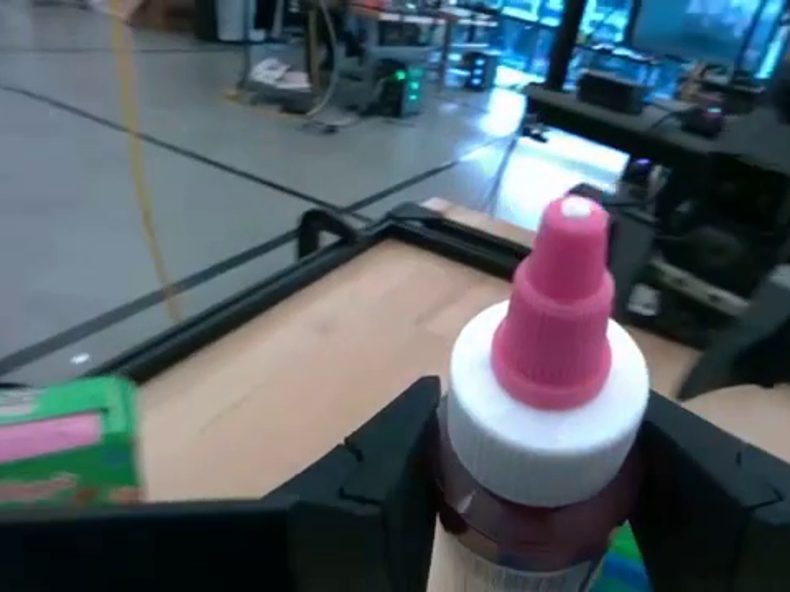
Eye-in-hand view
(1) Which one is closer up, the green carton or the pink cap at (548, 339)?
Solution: The pink cap.
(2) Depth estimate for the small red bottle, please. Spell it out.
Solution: Seven centimetres.
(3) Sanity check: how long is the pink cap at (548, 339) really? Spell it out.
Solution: Three centimetres.
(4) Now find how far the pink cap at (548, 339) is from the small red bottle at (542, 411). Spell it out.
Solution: One centimetre.
